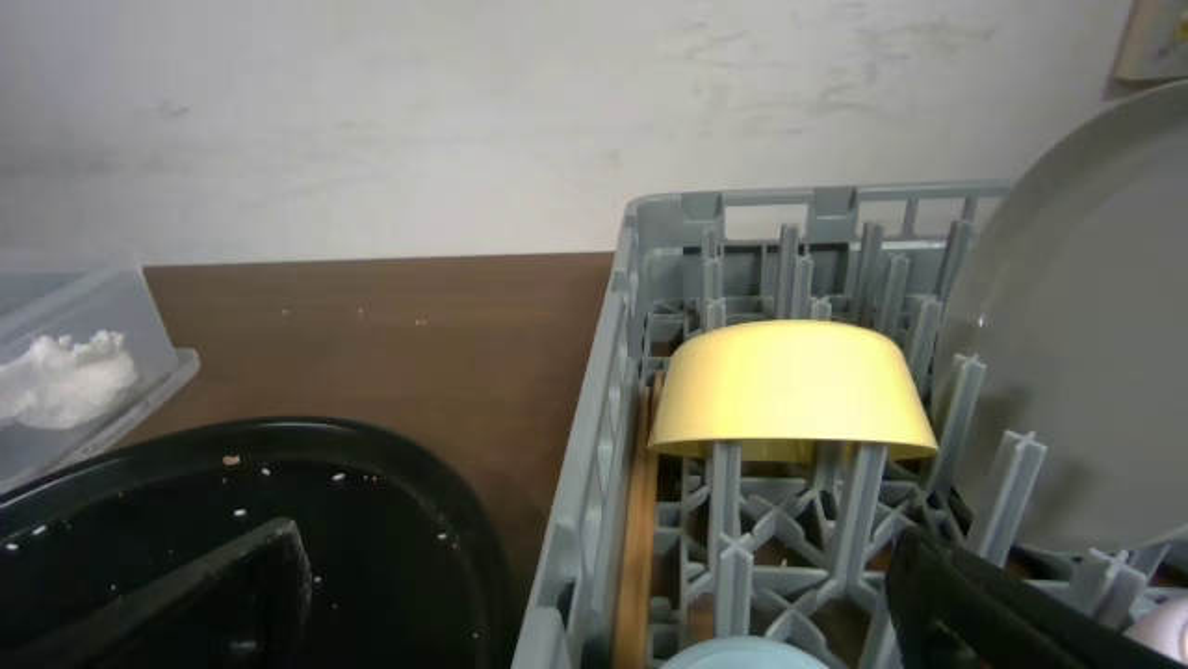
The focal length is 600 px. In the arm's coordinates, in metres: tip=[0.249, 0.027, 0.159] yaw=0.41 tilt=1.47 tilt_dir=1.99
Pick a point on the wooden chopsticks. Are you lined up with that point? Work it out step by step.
Wooden chopsticks: pixel (639, 539)
Going straight down, the gripper lands: below the picture
Error right in the picture ≈ 0.009 m
Error up in the picture ≈ 0.136 m
Picture right, in the arm's axes = (cos(yaw), sin(yaw)) = (cos(0.41), sin(0.41)) = (0.917, 0.399)
Picture up, in the arm's axes = (-sin(yaw), cos(yaw)) = (-0.399, 0.917)
Move = error right * picture right + error up * picture up = 0.009 * (0.917, 0.399) + 0.136 * (-0.399, 0.917) = (-0.046, 0.128) m
Target = tip + move = (0.249, 0.027) + (-0.046, 0.128) = (0.203, 0.155) m
Length of the move = sqrt((-0.046)^2 + 0.128^2) = 0.136 m
Lined up (within 0.02 m)? 0.136 >= 0.02, so no
